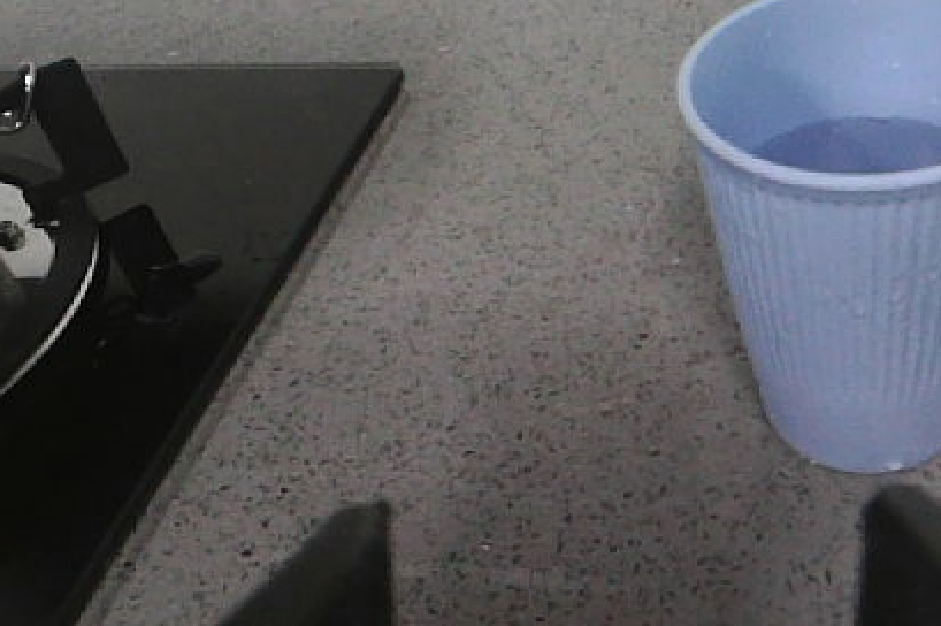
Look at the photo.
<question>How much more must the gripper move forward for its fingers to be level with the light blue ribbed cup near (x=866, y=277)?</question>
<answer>0.120 m</answer>
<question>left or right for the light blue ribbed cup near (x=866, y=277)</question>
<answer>right</answer>
